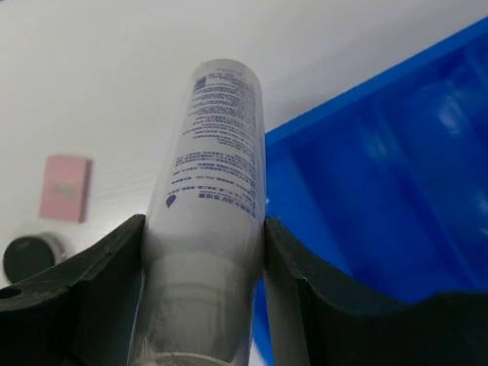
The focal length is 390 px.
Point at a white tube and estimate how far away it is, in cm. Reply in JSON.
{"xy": [202, 237], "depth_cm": 11.8}
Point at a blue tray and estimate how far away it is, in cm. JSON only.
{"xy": [396, 178], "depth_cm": 36.6}
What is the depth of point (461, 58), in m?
0.326
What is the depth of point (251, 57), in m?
0.407
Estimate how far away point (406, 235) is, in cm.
36.0
